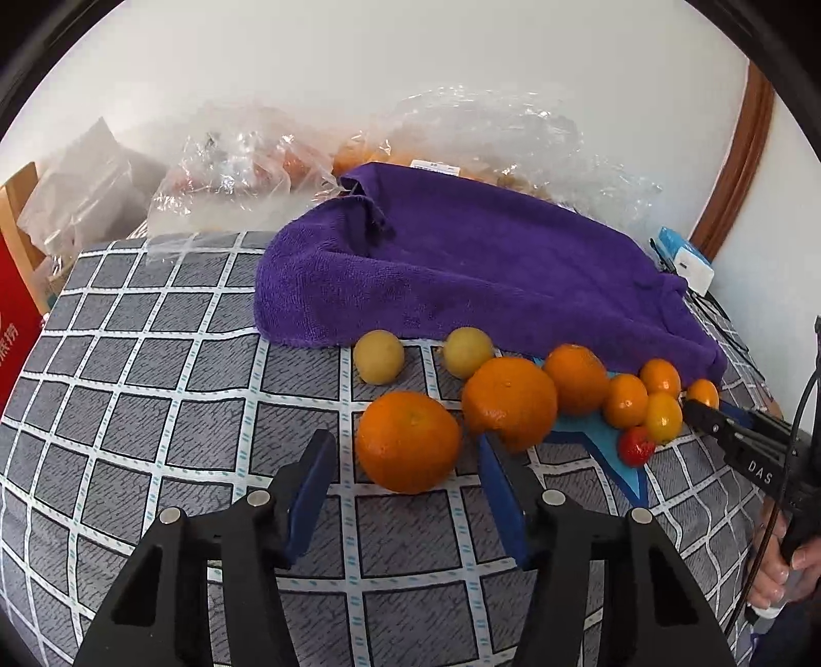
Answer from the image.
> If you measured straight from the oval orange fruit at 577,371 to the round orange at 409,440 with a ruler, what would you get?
Looks like 95 millimetres.
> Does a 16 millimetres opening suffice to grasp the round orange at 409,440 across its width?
No
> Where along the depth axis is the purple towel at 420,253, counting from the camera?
223 millimetres, roughly.
